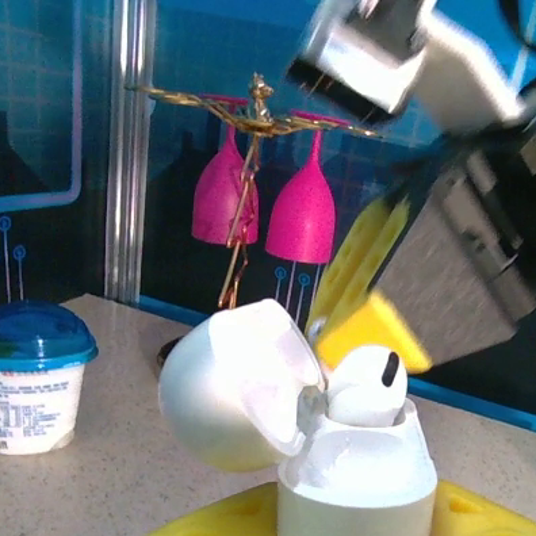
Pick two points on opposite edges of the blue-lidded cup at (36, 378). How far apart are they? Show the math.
Physical size ≈ 12.9 cm
Endpoints: (7, 305), (64, 446)
Apparent size = √((64 - 7)² + (446 - 305)²) = 152 px
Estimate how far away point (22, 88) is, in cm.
59.1
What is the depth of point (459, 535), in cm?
7.9
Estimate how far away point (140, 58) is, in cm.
70.3
